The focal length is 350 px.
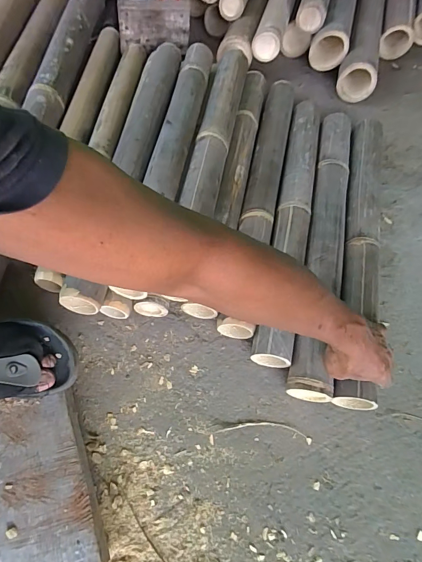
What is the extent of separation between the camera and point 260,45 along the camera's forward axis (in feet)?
2.958

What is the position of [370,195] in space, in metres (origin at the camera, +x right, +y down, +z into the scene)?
(0.304, -0.162, 0.727)

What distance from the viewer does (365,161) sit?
78.3cm

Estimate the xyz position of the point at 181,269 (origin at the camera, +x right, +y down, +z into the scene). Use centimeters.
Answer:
(-2.2, -0.7, 23.7)

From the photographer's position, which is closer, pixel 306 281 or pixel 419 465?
pixel 306 281

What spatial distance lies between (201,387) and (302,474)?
0.197 meters

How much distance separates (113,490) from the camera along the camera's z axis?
474 millimetres

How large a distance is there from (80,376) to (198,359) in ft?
0.644

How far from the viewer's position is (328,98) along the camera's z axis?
3.190 ft

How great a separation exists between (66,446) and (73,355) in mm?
123

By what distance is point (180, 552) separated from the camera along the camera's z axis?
1.492 ft

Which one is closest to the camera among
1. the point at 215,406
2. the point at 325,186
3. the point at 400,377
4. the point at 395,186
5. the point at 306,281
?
the point at 306,281

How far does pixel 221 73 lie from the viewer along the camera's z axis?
0.790 metres

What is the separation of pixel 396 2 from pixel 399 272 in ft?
3.144

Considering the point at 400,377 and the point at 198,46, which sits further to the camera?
the point at 198,46

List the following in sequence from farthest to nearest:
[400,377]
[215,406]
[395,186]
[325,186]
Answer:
[395,186] → [325,186] → [400,377] → [215,406]

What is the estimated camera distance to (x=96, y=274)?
0.670 feet

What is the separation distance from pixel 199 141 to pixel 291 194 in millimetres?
201

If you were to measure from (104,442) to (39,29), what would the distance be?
3.235 ft

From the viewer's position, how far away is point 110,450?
1.635 feet

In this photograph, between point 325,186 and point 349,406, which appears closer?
point 349,406

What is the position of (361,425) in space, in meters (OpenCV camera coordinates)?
(0.236, 0.233, 0.569)

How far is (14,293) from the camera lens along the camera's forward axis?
0.566 m
